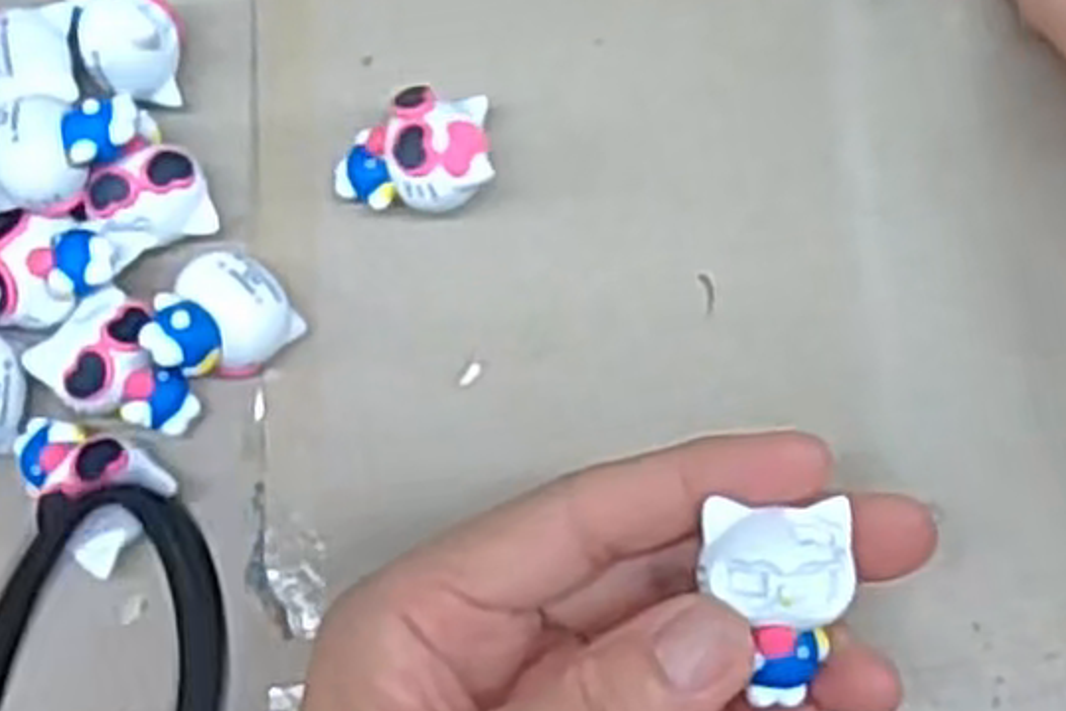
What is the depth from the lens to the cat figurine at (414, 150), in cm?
30.7
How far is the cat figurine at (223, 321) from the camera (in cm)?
29.9
